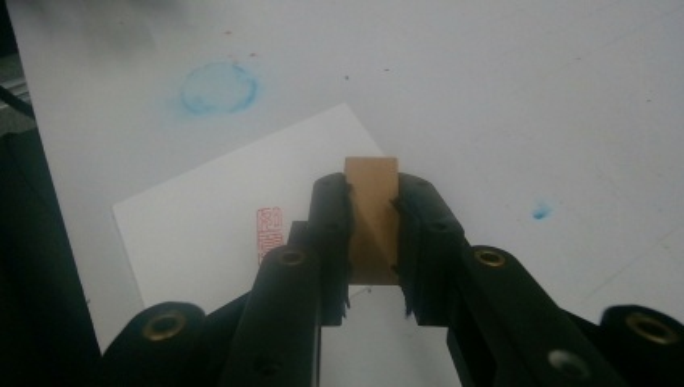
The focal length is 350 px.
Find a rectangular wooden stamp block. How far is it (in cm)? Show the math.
Pixel: (371, 212)
Edge pixels: (371, 157), (371, 284)
Apparent span = 284 - 157 = 127 px
Actual span ≈ 3.7 cm
Depth = focal length × actual span / apparent span = 350 × 3.7 / 127 = 10.2 cm
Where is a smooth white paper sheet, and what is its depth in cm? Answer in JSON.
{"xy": [210, 218], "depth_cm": 18.6}
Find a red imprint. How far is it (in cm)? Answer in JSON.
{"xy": [268, 234], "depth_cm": 18.4}
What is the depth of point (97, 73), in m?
0.228
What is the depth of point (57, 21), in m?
0.247
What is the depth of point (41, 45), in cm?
23.6
